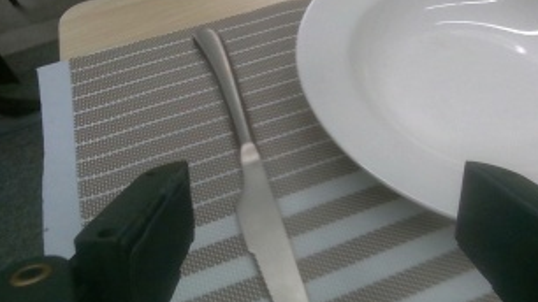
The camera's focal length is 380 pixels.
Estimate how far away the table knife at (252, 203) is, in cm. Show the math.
True span: about 2.0 cm
Opposite edges: (236, 208), (272, 197)
Span in the image = sqrt((272 - 236)^2 + (208 - 197)^2) = 38 px
Depth = focal length * true span / span in the image = 380 * 2.0 / 38 = 20.0 cm
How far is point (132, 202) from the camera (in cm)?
7.5
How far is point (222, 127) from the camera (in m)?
0.226
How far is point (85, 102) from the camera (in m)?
0.239
